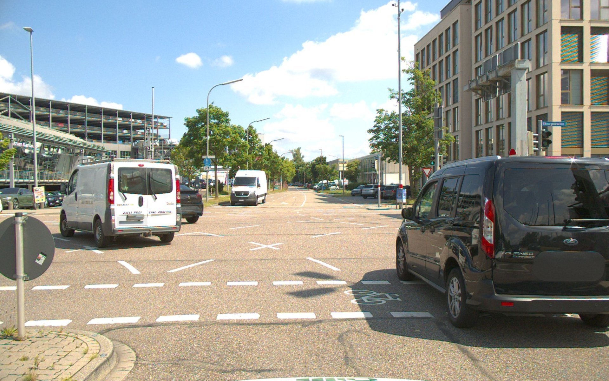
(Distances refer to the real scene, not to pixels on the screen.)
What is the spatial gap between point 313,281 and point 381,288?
1.11m

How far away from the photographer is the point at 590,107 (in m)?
44.6

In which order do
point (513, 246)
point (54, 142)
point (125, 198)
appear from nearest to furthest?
1. point (513, 246)
2. point (125, 198)
3. point (54, 142)

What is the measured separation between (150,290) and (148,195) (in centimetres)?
478

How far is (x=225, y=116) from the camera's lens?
143 feet

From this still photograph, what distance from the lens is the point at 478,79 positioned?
76.1 feet

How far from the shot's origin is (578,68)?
44.8 metres

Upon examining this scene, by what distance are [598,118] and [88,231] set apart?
4488 centimetres

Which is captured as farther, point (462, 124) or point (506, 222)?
point (462, 124)

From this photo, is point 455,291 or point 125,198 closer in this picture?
point 455,291

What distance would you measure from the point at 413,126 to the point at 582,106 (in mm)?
14740

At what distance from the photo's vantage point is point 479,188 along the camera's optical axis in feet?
18.3

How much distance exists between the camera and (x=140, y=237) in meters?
12.4

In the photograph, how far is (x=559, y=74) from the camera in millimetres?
44242

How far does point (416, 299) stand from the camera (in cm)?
696

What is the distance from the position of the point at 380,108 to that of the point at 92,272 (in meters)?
40.3

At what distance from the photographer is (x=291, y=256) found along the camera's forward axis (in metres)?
10.7

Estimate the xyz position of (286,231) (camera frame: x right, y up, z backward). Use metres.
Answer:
(-0.71, -1.29, -15.73)

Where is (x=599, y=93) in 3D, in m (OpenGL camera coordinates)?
(25.30, 7.79, -44.73)

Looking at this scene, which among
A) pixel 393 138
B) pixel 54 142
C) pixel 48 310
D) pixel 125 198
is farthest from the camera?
pixel 54 142

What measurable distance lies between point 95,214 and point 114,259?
2519mm

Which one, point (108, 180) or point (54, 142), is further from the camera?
point (54, 142)

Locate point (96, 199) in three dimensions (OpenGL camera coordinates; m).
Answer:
(-5.11, -0.27, -12.31)
